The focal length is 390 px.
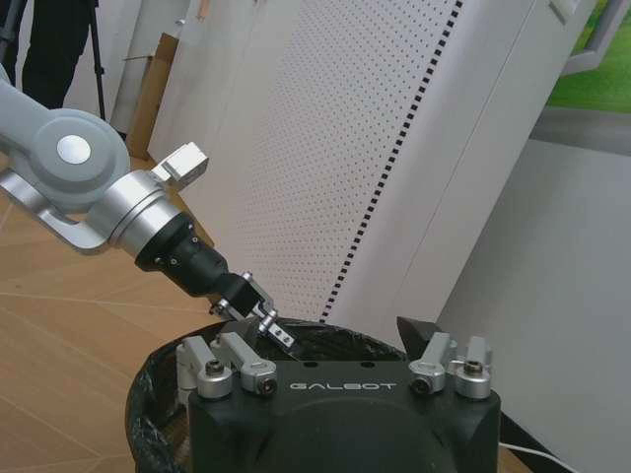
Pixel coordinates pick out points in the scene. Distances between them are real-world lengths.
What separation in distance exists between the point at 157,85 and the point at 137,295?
1724mm

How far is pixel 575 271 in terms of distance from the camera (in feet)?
2.757

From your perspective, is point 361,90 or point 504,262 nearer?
point 361,90

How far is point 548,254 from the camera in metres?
0.892

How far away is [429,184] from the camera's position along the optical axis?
24.76 inches

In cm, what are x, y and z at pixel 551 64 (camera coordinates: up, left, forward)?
(30.7, -42.4, 67.1)

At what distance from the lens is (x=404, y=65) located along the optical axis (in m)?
0.608

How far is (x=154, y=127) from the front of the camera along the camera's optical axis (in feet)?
7.552

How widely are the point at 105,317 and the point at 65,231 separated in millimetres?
524

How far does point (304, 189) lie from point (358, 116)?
180mm

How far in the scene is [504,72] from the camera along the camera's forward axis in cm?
61.6

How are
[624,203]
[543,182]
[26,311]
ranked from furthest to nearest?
1. [543,182]
2. [624,203]
3. [26,311]

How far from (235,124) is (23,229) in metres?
0.665

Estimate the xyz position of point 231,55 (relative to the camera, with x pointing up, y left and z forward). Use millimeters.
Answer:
(689, 295, 1440)

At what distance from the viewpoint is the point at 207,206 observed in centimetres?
133.6

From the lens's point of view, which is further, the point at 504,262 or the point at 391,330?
the point at 504,262

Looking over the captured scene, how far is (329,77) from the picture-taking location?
77.3 cm
